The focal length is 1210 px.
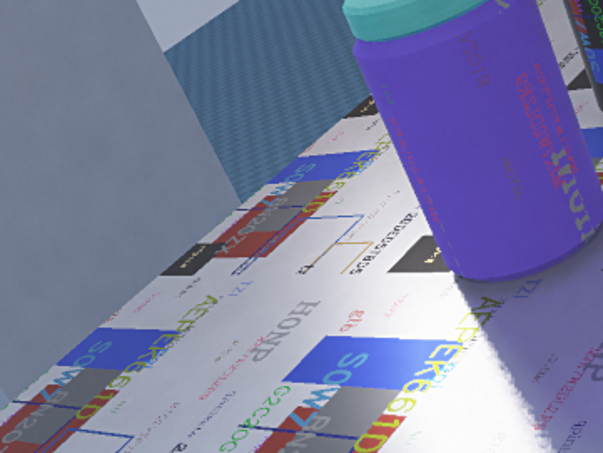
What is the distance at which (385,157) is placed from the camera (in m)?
0.727

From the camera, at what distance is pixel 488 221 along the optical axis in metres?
0.509

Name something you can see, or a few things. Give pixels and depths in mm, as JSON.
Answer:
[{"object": "jar", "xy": [476, 107], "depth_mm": 487}]

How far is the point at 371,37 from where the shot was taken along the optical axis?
1.621ft

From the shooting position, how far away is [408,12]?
477mm

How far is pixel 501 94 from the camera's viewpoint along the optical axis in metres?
0.486

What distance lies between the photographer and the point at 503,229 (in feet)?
1.669

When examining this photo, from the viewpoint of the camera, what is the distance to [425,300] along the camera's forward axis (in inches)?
21.48

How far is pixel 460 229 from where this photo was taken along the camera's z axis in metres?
0.518
